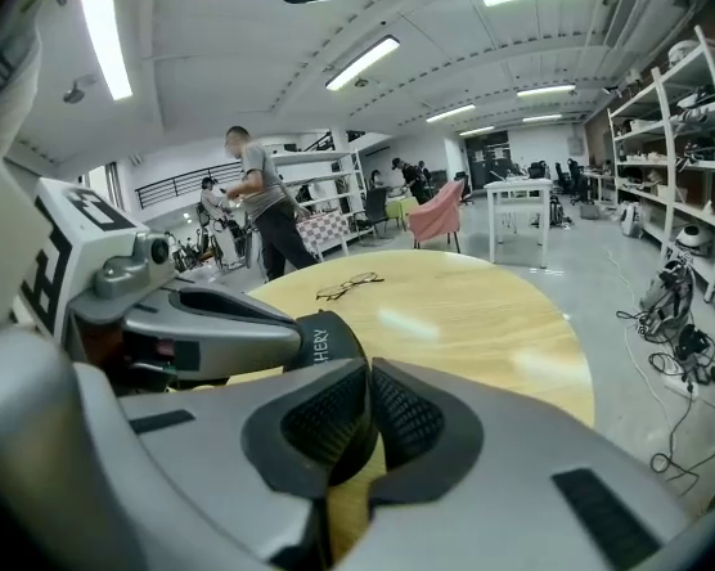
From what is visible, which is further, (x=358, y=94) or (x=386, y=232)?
(x=386, y=232)

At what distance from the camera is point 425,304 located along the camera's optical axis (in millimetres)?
264

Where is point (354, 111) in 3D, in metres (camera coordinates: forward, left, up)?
(3.192, 0.131, 3.708)

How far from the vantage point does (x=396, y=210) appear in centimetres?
361.6

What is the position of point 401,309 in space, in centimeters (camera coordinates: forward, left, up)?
(26.9, -6.2, -3.4)

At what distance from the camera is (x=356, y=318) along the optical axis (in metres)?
0.278

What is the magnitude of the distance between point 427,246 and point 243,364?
2829 millimetres

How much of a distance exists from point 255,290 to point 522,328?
53.9 cm

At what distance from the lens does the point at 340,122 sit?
11.381ft

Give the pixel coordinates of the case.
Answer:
(325, 341)

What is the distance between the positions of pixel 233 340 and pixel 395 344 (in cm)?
16.3

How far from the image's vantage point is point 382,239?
361.0 cm

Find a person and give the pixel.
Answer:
(264,212)

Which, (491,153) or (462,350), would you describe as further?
(491,153)

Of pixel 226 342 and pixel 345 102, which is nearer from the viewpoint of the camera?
pixel 226 342

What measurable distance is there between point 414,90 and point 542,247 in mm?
3726

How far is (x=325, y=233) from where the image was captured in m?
2.279

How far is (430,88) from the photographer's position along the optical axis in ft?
8.252

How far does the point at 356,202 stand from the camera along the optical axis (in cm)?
402.4
